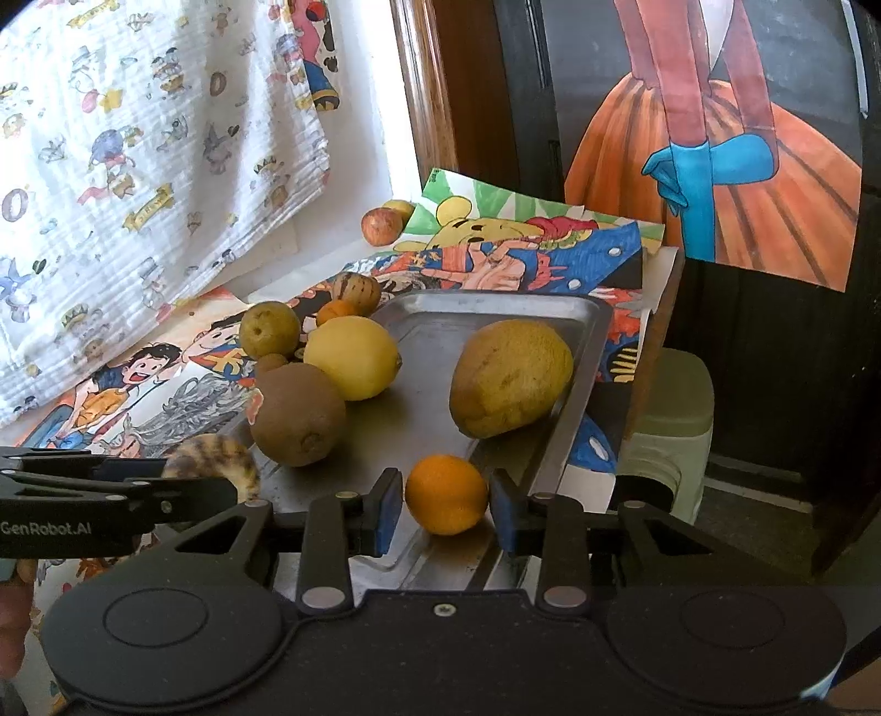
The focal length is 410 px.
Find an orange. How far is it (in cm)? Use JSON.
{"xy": [445, 493], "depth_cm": 13.4}
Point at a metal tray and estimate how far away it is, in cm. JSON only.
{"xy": [405, 423], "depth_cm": 24.0}
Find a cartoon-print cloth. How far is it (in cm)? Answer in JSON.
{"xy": [160, 133], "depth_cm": 31.5}
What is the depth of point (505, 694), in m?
0.038
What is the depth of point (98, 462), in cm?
15.4
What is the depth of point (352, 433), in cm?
23.9
